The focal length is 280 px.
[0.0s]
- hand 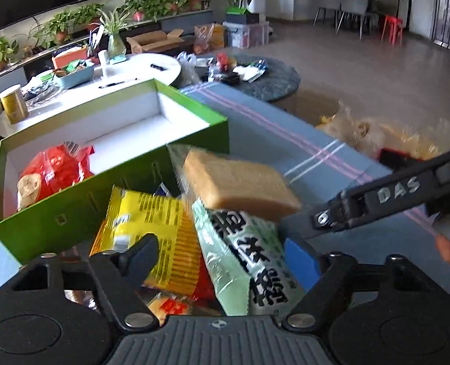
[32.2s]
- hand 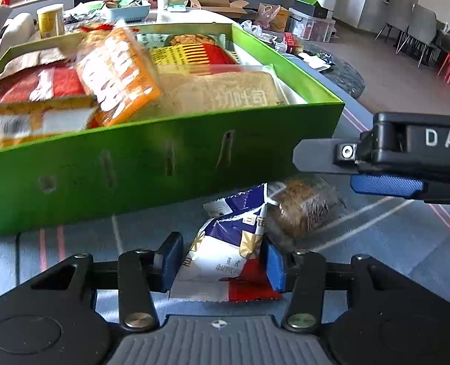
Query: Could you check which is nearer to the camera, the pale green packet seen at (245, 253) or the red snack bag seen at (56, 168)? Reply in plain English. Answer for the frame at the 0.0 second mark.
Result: Of the pale green packet seen at (245, 253) and the red snack bag seen at (56, 168), the camera is closer to the pale green packet.
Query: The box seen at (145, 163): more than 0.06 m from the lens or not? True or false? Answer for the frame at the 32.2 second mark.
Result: true
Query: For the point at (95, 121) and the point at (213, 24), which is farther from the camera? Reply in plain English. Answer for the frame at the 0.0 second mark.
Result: Between the point at (95, 121) and the point at (213, 24), the one lying at greater depth is the point at (213, 24).
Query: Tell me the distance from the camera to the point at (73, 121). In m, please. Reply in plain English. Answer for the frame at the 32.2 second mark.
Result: The point at (73, 121) has a depth from the camera of 0.135 m.
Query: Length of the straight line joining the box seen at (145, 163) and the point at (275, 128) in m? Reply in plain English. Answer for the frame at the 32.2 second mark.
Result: The direct distance between the box seen at (145, 163) and the point at (275, 128) works out to 0.082 m.
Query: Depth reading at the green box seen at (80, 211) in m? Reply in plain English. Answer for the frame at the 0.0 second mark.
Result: From where the picture was taken, the green box seen at (80, 211) is about 0.237 m away.
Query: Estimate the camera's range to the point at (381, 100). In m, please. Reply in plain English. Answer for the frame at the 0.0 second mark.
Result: The distance between the camera and the point at (381, 100) comes out to 1.797 m.
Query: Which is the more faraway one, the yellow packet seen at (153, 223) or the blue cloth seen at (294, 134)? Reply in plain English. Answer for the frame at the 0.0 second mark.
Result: Of the yellow packet seen at (153, 223) and the blue cloth seen at (294, 134), the one farther from the camera is the blue cloth.
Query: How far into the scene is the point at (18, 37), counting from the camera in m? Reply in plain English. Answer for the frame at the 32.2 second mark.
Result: By my estimate, the point at (18, 37) is 0.523 m from the camera.
